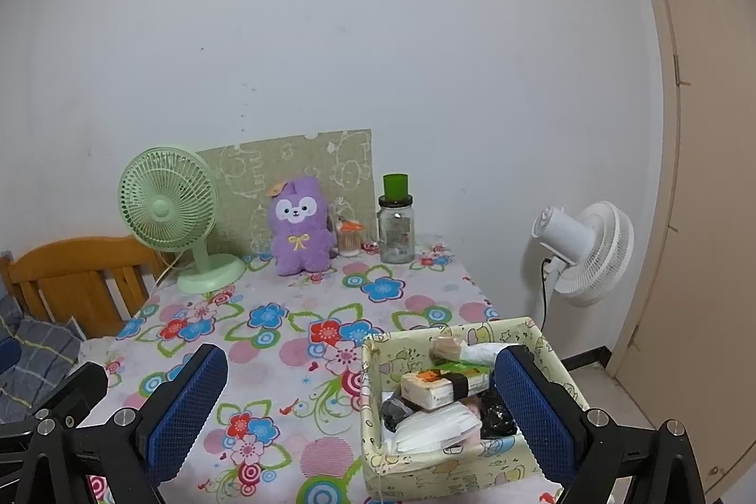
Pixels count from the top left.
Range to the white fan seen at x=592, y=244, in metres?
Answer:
From where the picture was taken, the white fan seen at x=592, y=244 is about 0.660 metres away.
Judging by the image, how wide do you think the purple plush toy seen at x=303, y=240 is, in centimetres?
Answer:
The purple plush toy seen at x=303, y=240 has a width of 12.4 centimetres.
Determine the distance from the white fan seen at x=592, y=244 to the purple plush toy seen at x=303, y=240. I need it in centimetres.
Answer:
Straight-line distance, the white fan seen at x=592, y=244 to the purple plush toy seen at x=303, y=240: 70.1 centimetres.
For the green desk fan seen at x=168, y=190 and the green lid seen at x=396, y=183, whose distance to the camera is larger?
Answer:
In terms of distance to the camera, between the green desk fan seen at x=168, y=190 and the green lid seen at x=396, y=183 the larger belongs to the green lid.
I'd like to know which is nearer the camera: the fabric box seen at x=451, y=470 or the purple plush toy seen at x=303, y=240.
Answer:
Comparing the fabric box seen at x=451, y=470 and the purple plush toy seen at x=303, y=240, the smaller distance from the camera belongs to the fabric box.
